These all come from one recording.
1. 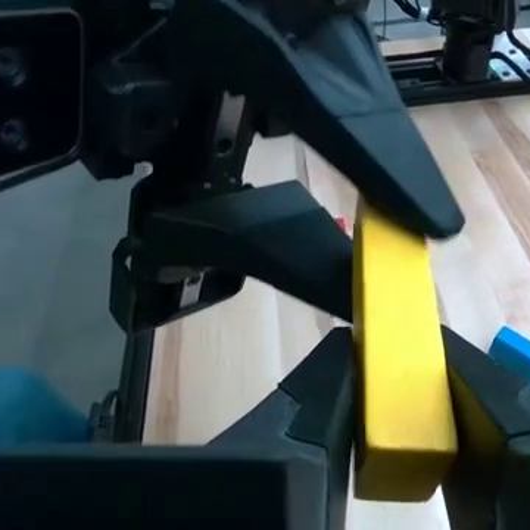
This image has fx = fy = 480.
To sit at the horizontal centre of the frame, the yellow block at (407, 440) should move left.
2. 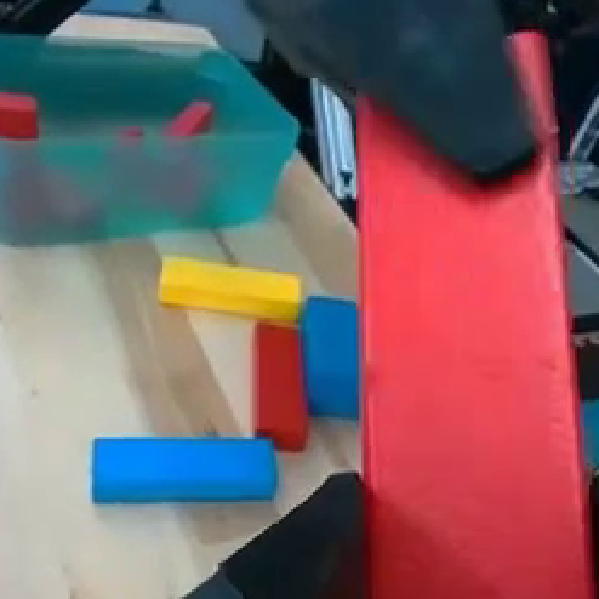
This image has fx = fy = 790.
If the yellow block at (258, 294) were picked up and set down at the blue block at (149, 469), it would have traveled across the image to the left.
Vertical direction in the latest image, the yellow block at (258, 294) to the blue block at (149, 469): down.
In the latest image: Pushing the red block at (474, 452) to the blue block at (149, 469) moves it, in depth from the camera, farther
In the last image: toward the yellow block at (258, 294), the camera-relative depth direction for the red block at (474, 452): farther
